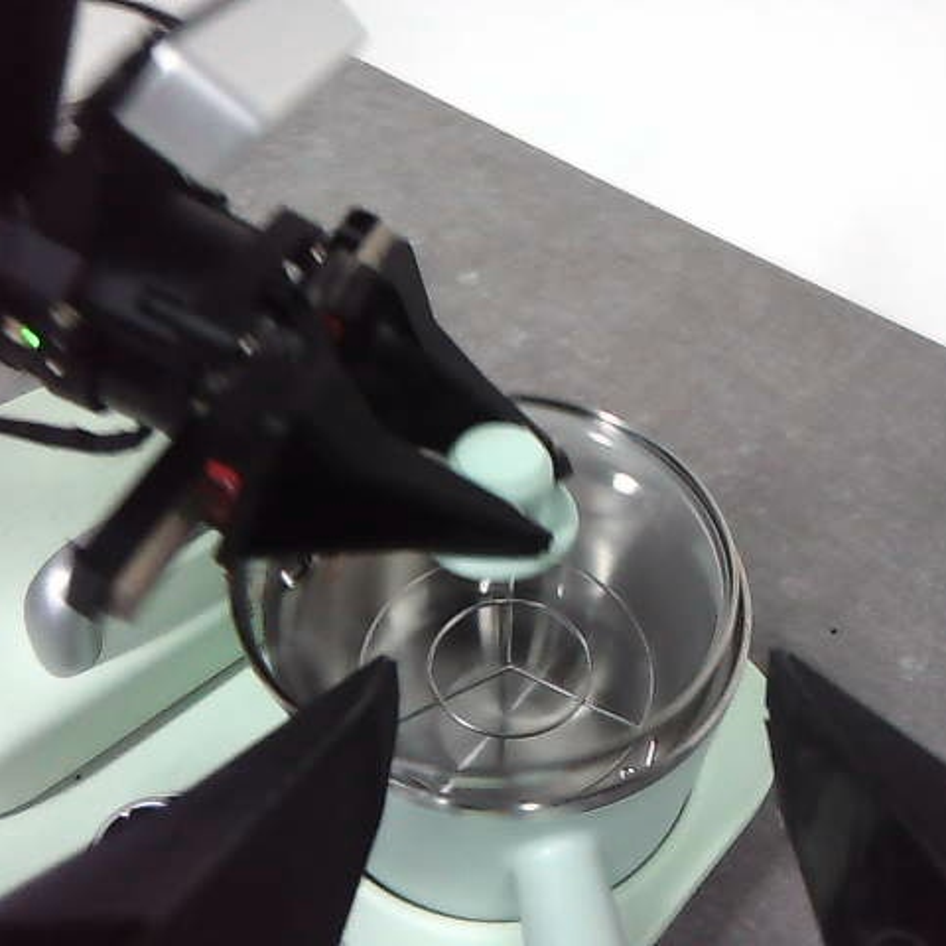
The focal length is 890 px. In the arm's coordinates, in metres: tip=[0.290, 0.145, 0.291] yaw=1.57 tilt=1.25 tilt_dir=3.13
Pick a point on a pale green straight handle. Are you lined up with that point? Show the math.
Pale green straight handle: at (568, 907)
Where the gripper would land, going straight down: below the picture
Gap right in the picture ~ 0.006 m
Gap up in the picture ~ 0.036 m
Picture right, in the arm's axes = (cos(yaw), sin(yaw)) = (cos(1.57), sin(1.57)) = (0.001, 1.000)
Picture up, in the arm's axes = (-sin(yaw), cos(yaw)) = (-1.000, 0.001)
Move = gap right * picture right + gap up * picture up = 0.006 * (0.001, 1.000) + 0.036 * (-1.000, 0.001) = (-0.036, 0.006) m
New position = tip + move = (0.290, 0.145) + (-0.036, 0.006) = (0.254, 0.151) m
Length of the move = sqrt((-0.036)**2 + 0.006**2) = 0.036 m
Lined up (within 0.02 m)? 0.036 >= 0.02, so no
